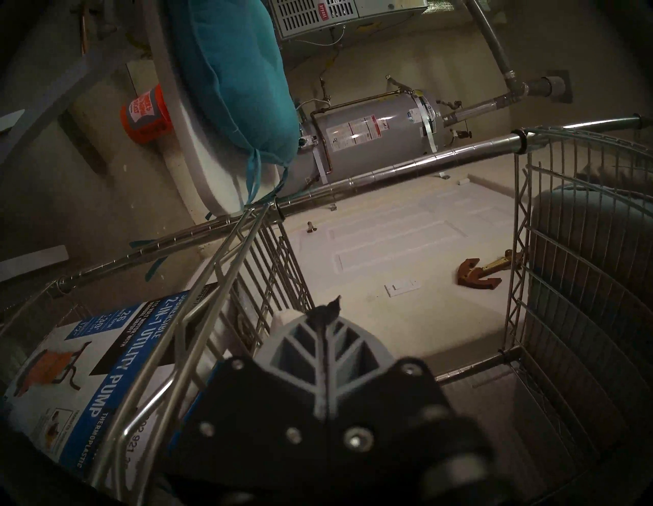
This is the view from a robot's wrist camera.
Prompt: Which is nearer to the camera, would you say: the point at (149,138) or the point at (380,95)?
Response: point at (149,138)

Prompt: Which is nearer to the camera, would you say: the point at (481,221) or the point at (545,259)?
Response: point at (545,259)

Prompt: Which is nearer to the camera, would you say: the point at (436,22) or the point at (205,135)?
Response: point at (205,135)

Prompt: distance camera the point at (420,147)
Use m.
Response: 1.84

Prompt: Using depth, how far is the point at (481,221) from the point at (436,22)? Use m.
Response: 1.80

